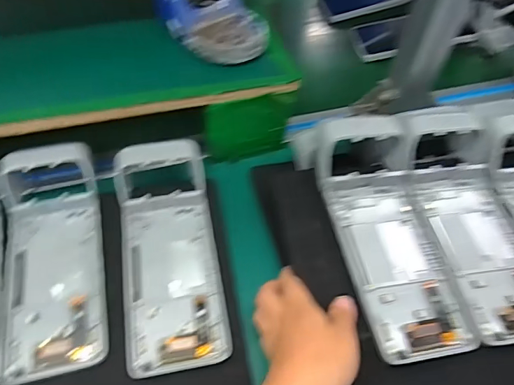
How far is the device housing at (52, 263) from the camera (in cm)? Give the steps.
Edges: (49, 145), (55, 376)
True span ≈ 20.9 cm
Apparent span = √((55 - 49)² + (376 - 145)²) = 231 px
Focal length ≈ 420 px
Depth = focal length · true span / apparent span = 420 · 20.9 / 231 = 38.0 cm
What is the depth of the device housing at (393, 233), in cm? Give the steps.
Edges: (344, 118), (431, 358)
True span ≈ 23.1 cm
Apparent span = √((431 - 344)² + (358 - 118)²) = 255 px
Depth = focal length · true span / apparent span = 420 · 23.1 / 255 = 38.0 cm
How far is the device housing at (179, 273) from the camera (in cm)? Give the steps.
Edges: (146, 143), (181, 371)
True span ≈ 21.4 cm
Apparent span = √((181 - 146)² + (371 - 143)²) = 231 px
Depth = focal length · true span / apparent span = 420 · 21.4 / 231 = 38.9 cm
